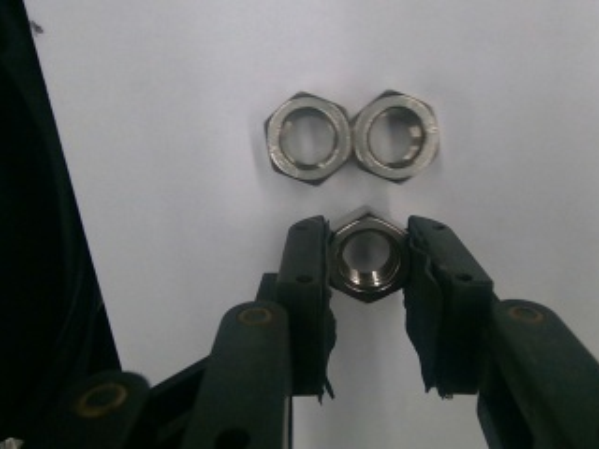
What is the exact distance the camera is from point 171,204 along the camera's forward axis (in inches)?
4.64

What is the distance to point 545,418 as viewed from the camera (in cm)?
4.8

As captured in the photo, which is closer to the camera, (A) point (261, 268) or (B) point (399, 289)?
(B) point (399, 289)

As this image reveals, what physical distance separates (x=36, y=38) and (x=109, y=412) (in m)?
0.10

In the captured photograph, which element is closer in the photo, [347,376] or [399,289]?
[399,289]

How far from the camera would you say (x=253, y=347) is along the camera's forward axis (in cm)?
6.2

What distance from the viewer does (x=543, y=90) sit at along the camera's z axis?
105 mm

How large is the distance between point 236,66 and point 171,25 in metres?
0.02

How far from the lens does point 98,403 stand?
5.7 centimetres

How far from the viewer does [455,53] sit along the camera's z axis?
10.5cm

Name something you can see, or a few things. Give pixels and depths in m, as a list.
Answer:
- steel nut (367, 257): 0.098 m

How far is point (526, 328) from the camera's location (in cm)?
6.3

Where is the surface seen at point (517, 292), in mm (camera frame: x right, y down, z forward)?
(65, 20, 116)

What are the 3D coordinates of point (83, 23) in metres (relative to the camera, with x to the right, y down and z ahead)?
(-0.056, -0.053, 0.110)

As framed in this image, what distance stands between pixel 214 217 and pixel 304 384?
0.06 metres

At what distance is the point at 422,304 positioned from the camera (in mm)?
83
